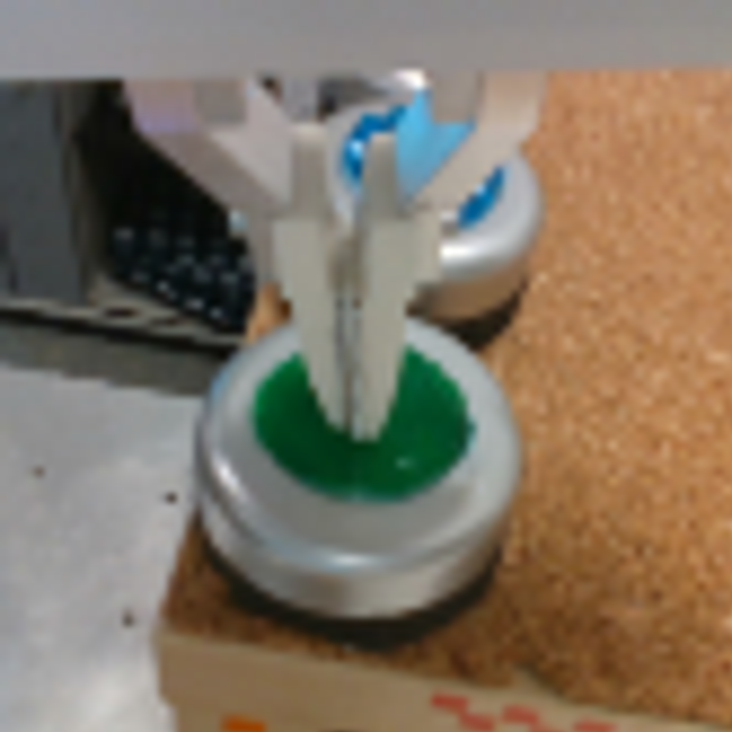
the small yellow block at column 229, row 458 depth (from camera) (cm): not in view
distance between the round green button at column 348, row 445 and point column 180, row 348 (cm): 135.2
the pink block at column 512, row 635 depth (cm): not in the image
greater camera distance (point column 374, row 568, the cork-surfaced box at column 551, row 577): cork-surfaced box at column 551, row 577
